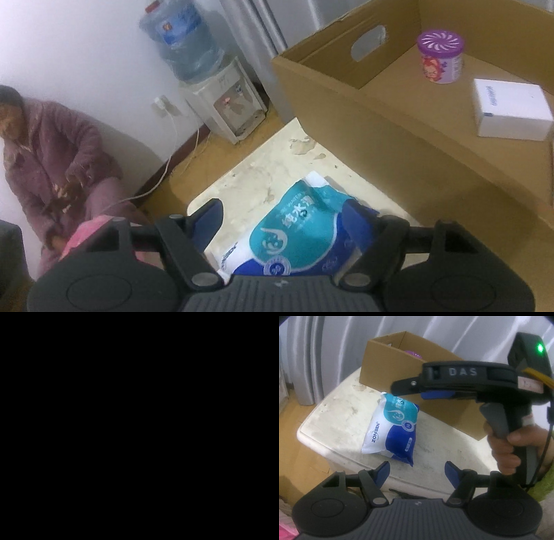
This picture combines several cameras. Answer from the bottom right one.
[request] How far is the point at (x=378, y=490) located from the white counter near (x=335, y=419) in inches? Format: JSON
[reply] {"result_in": 6}
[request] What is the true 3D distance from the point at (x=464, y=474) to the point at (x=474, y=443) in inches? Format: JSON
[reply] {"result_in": 9}
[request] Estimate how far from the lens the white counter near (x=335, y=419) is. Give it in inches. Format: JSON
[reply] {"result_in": 7}
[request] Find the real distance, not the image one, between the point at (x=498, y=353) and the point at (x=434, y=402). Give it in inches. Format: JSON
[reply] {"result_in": 20}
